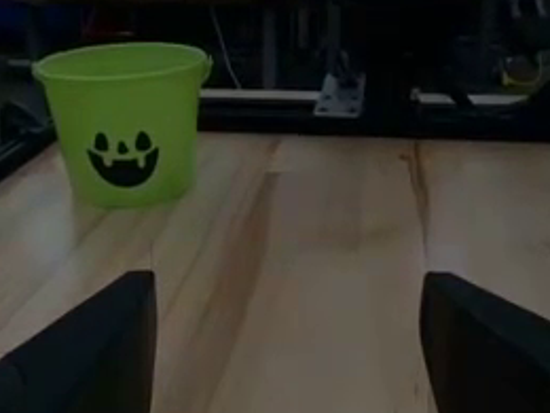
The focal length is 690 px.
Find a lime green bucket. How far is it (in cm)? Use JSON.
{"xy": [119, 87], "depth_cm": 54.3}
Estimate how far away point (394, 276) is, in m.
0.472
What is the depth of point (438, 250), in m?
0.502
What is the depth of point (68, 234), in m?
0.552
